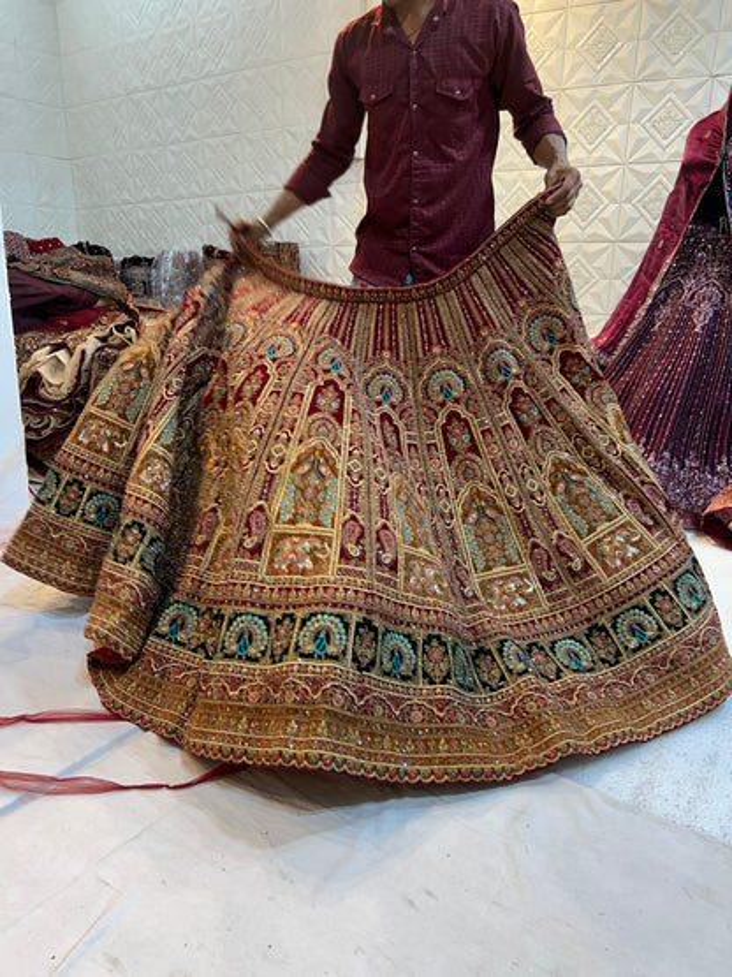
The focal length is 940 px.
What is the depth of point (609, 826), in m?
1.715
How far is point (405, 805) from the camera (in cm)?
175.2
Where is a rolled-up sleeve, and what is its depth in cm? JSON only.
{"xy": [331, 134], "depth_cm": 246.1}
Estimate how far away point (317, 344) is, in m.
2.130
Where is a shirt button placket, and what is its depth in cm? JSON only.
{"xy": [414, 152], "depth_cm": 233.1}
